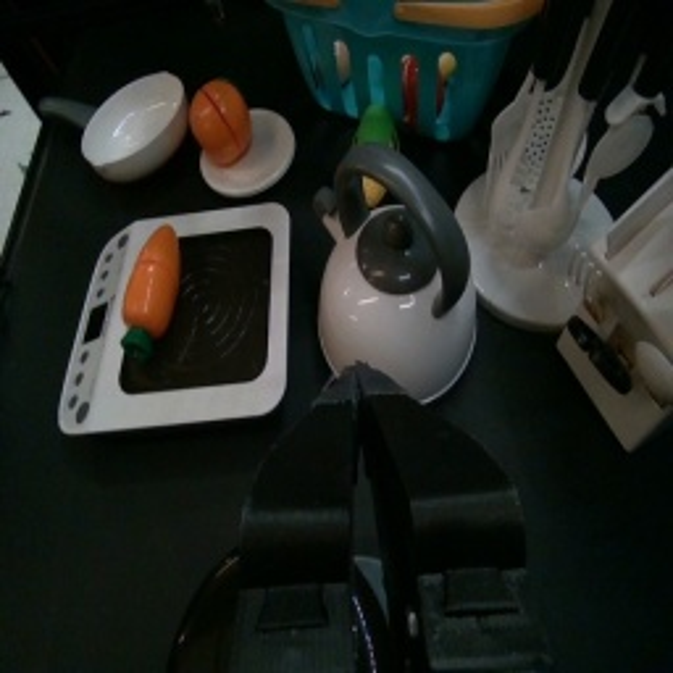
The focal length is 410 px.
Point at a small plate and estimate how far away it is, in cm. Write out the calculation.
Pixel: (272, 159)
Edges: (215, 189), (286, 126)
Apparent size = sqrt((286 - 215)^2 + (189 - 126)^2) = 95 px
True size ≈ 9.0 cm
Depth = focal length * true size / apparent size = 410 * 9.0 / 95 = 38.8 cm
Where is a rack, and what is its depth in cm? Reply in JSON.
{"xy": [540, 185], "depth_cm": 28.0}
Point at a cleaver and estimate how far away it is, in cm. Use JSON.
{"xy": [645, 216], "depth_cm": 21.2}
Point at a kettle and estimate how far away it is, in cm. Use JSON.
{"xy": [398, 277], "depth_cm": 26.6}
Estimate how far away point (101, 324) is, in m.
0.330
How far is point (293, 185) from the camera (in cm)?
41.3
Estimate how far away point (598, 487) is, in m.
0.255
